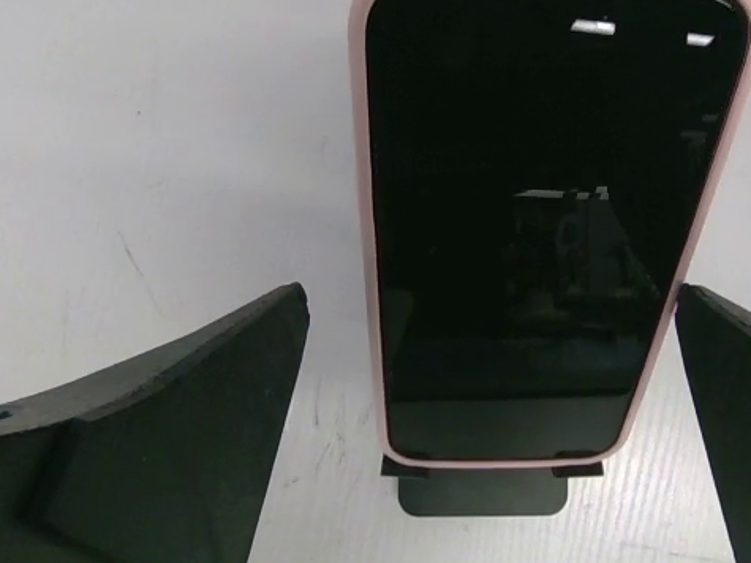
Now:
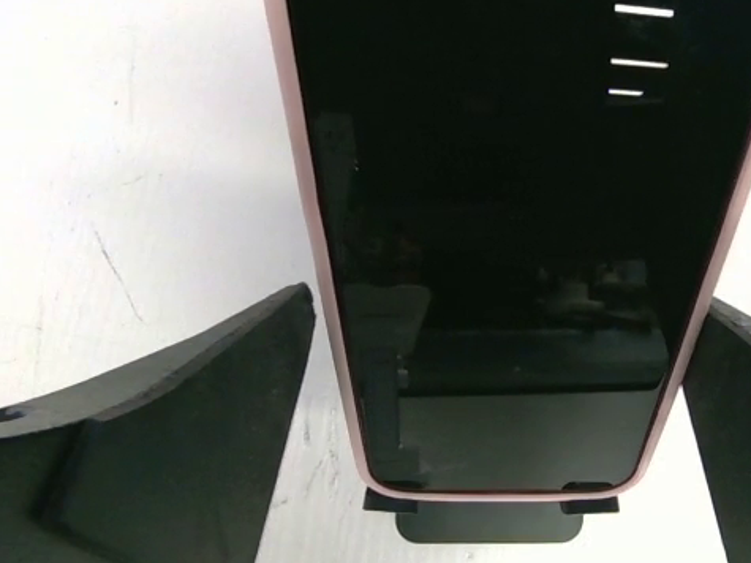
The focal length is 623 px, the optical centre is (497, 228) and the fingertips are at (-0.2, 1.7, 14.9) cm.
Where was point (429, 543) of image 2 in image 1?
[428, 516]
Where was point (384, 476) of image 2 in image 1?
[401, 446]
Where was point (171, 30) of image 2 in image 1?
[190, 47]
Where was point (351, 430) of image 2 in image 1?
[377, 401]
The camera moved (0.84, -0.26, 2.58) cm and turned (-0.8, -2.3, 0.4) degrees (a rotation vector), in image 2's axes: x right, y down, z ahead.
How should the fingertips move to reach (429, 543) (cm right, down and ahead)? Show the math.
In image 1: (428, 516)
Lens distortion: small
With the camera's turn undone = (428, 516) rotated by (0.8, 2.3, -0.4) degrees = (456, 505)
Disparity in y = 505 - 543 = -38 px
Pixels from centre = 505 - 228 = 277 px
Depth = (focal length * move down - pixels from centre * move ahead) / disparity = (623 * (-0.26) - 277 * 2.58) / (-38) = (-161.98 - 714.66) / (-38) = -876.64 / (-38) = 23.1 cm
Right of the camera = (x - centre x) * depth / focal length = (429 - 497) * 23.1 / 623 = -2.5 cm
Down from the camera = (y - centre y) * depth / focal length = (543 - 228) * 23.1 / 623 = 11.7 cm
Offset = (right, down, depth) - fingertips = (-2.5, 11.7, 23.1) - (-0.2, 1.7, 14.9) = (-2.3, 10.0, 8.2) cm
Would the fingertips close on that exact spot? no
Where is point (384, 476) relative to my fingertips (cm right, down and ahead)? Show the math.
In image 1: (401, 446)
Lens distortion: small
With the camera's turn undone = (401, 446) rotated by (0.8, 2.3, -0.4) degrees = (428, 436)
Disparity in x = 428 - 384 = 44 px
Pixels from centre = 428 - 497 = -69 px
Depth = (focal length * move right - pixels from centre * move ahead) / disparity = (623 * 0.84 - (-69) * 2.58) / 44 = (523.32 - (-178.02)) / 44 = 701.34 / 44 = 15.9 cm
Right of the camera = (x - centre x) * depth / focal length = (384 - 497) * 15.9 / 623 = -2.9 cm
Down from the camera = (y - centre y) * depth / focal length = (476 - 228) * 15.9 / 623 = 6.3 cm
Offset = (right, down, depth) - fingertips = (-2.9, 6.3, 15.9) - (-0.2, 1.7, 14.9) = (-2.7, 4.6, 1.0) cm
Would the fingertips close on that exact spot? no
